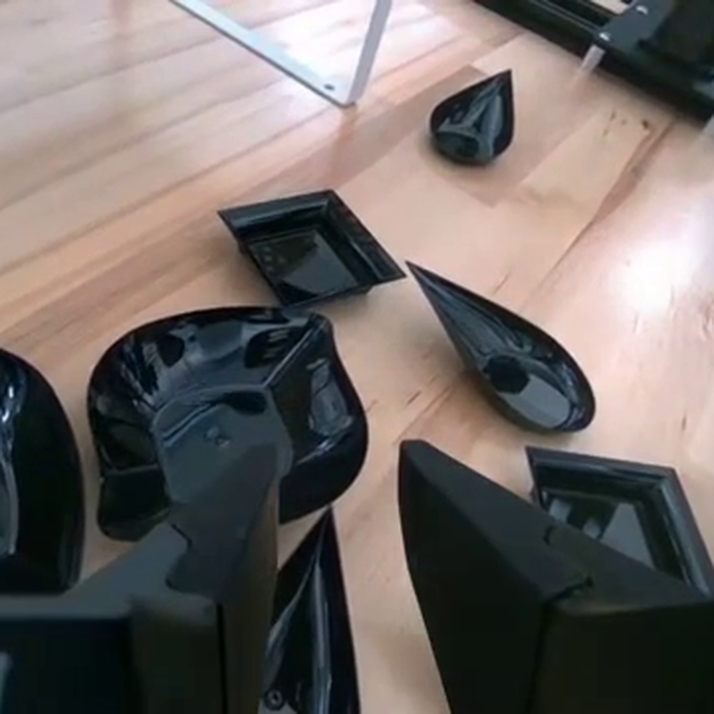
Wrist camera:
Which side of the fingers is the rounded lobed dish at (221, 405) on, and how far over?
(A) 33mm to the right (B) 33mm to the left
B
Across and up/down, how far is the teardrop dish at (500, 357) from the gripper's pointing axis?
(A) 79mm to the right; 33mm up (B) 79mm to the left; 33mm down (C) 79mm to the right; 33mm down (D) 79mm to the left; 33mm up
C
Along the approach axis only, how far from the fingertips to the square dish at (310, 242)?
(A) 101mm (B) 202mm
B
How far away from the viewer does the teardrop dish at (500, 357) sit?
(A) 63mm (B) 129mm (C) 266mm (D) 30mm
C
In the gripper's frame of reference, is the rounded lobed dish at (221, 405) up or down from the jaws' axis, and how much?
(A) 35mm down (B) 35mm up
A
